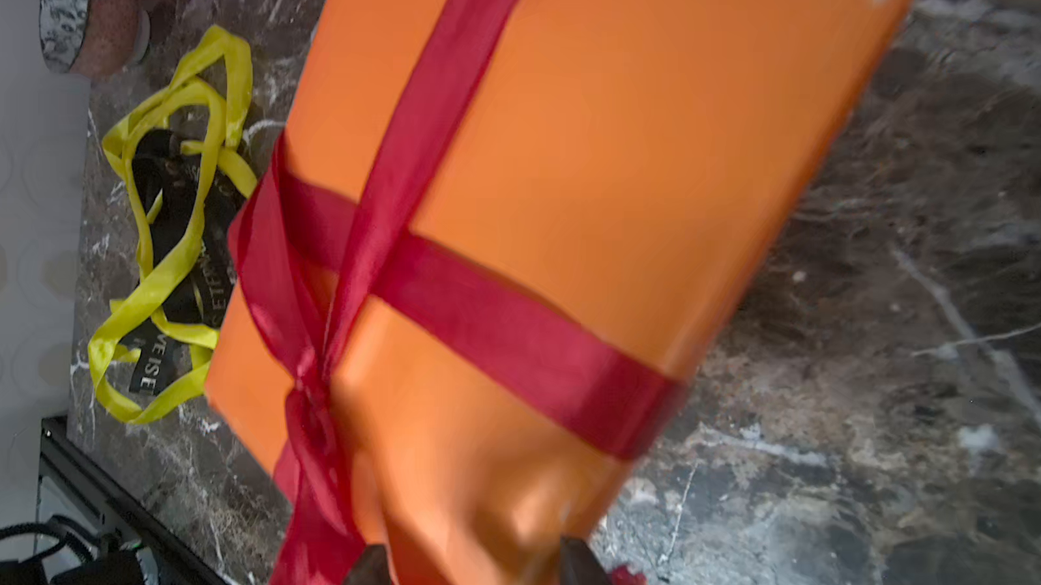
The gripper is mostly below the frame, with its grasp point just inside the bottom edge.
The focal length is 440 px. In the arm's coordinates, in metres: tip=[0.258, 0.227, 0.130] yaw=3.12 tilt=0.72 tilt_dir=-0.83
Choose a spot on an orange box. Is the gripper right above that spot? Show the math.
Orange box: pixel (631, 130)
Spot straight below the gripper: (494, 548)
Offset right in the image ≈ 0.031 m
Offset up in the image ≈ 0.086 m
Image right, in the arm's axes = (cos(yaw), sin(yaw)) = (cos(3.12), sin(3.12)) = (-1.000, 0.022)
Image up, in the arm's axes = (-sin(yaw), cos(yaw)) = (-0.022, -1.000)
Move = offset right · image right + offset up · image up = 0.031 · (-1.000, 0.022) + 0.086 · (-0.022, -1.000) = (-0.033, -0.085) m
Target = tip + move = (0.258, 0.227) + (-0.033, -0.085) = (0.225, 0.142) m
Distance to move = √((-0.033)² + (-0.085)²) = 0.091 m
Lined up (within 0.02 m)? 0.091 ≥ 0.02, so no
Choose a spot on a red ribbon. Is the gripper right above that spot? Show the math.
Red ribbon: pixel (318, 400)
Spot straight below the gripper: (494, 548)
Offset right in the image ≈ -0.054 m
Offset up in the image ≈ 0.029 m
Image right, in the arm's axes = (cos(yaw), sin(yaw)) = (cos(3.12), sin(3.12)) = (-1.000, 0.022)
Image up, in the arm's axes = (-sin(yaw), cos(yaw)) = (-0.022, -1.000)
Move = offset right · image right + offset up · image up = -0.054 · (-1.000, 0.022) + 0.029 · (-0.022, -1.000) = (0.053, -0.030) m
Target = tip + move = (0.258, 0.227) + (0.053, -0.030) = (0.311, 0.197) m
Distance to move = √(0.053² + (-0.030)²) = 0.061 m
Lined up (within 0.02 m)? 0.061 ≥ 0.02, so no
